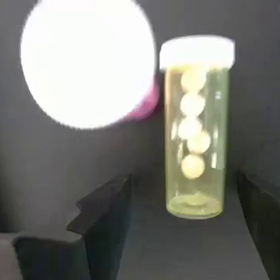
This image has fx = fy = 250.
**Question:** How far would my fingertips travel in a straight line to get to the yellow medicine bottle at pixel [197, 128], in centimeters?
**Answer:** 3

